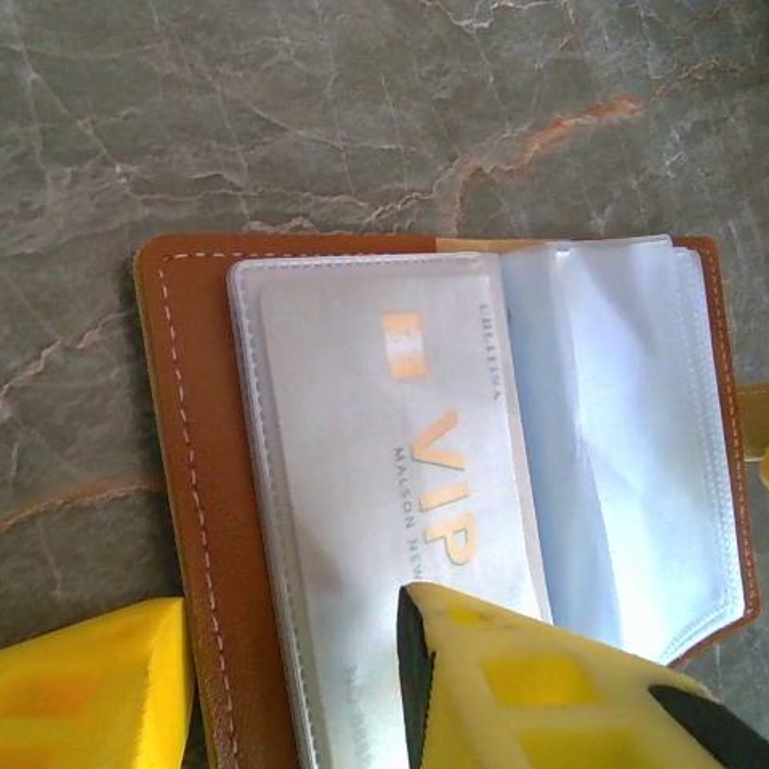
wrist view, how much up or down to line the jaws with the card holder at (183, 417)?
3 cm up
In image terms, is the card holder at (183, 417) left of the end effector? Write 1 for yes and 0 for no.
1
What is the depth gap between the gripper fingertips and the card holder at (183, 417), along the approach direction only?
approximately 1 cm
